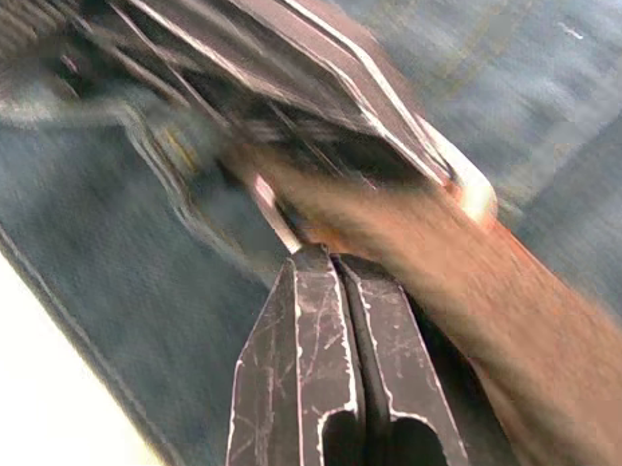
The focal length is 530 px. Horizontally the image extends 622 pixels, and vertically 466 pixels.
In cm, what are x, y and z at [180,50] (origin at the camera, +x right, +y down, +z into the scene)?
(-2.4, -3.4, 9.6)

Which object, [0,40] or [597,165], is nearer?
[0,40]

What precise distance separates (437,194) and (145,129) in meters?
0.079

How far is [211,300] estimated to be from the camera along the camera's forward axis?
124mm

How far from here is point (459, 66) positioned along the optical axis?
145 mm

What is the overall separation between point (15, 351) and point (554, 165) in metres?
0.142

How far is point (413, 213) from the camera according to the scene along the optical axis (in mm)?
97

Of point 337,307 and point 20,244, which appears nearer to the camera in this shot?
point 337,307

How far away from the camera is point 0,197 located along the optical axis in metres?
0.148

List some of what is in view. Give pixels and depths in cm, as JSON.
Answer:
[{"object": "brown strap", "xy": [511, 289], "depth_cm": 8.3}]

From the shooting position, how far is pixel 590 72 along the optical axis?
5.54 inches

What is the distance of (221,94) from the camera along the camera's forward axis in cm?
9.8

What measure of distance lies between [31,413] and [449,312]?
4.07 inches

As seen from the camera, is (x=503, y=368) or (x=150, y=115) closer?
(x=503, y=368)

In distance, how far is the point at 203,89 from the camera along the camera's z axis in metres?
0.098

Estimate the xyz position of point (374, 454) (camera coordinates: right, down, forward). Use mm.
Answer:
(7, 26, 63)

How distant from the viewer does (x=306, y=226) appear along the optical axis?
10.7 cm

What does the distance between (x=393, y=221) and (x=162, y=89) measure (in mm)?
53
